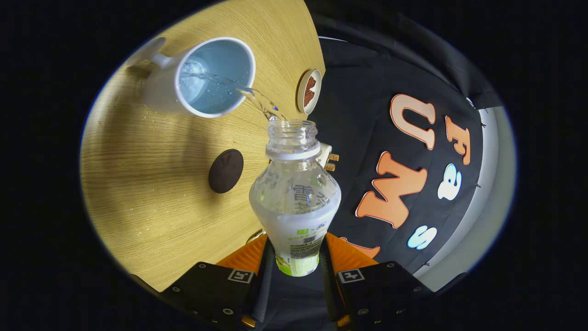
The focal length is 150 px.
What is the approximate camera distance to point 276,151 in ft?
0.25

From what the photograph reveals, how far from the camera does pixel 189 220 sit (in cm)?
24.0

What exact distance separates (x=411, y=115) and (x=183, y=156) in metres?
0.91

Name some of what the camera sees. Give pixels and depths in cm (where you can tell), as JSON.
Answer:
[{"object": "white ceramic mug", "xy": [200, 82]}, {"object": "dark round coaster", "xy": [226, 170], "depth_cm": 30.7}, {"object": "white-and-green label", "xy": [302, 235], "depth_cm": 8.6}, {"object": "round light-wood tabletop", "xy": [151, 192]}]

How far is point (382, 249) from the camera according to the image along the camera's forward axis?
2.018 ft

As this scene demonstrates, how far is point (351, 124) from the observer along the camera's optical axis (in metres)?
0.64

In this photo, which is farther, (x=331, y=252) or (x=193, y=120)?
(x=193, y=120)

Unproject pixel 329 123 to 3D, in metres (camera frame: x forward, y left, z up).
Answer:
(0.662, -0.144, 0.257)

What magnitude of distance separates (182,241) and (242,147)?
0.30 meters

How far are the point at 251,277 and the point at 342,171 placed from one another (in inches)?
24.87

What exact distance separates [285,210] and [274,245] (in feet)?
0.19

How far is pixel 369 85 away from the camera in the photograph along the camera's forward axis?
60.9 centimetres

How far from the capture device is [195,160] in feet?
0.71

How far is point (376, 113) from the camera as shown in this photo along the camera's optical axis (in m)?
0.61

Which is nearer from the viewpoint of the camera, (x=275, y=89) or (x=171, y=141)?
(x=171, y=141)

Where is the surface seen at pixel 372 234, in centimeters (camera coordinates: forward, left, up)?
(62.4, -37.1, -36.1)

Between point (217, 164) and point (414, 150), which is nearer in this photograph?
point (217, 164)

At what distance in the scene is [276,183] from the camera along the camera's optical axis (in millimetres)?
83
